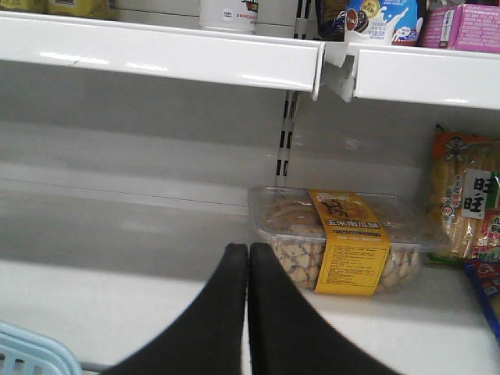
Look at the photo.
What left/right and up/down correction puts the basket dead ahead of the jaws?
=> Left: 175 millimeters, down: 177 millimeters.
In a straight line, how far is the yellow label @ (358, 241) from the fingertips?
=> 343 millimeters.
Teleop check — nudging the hand 90 millimeters forward, would it still be short of the basket? Return a boolean.
=> True
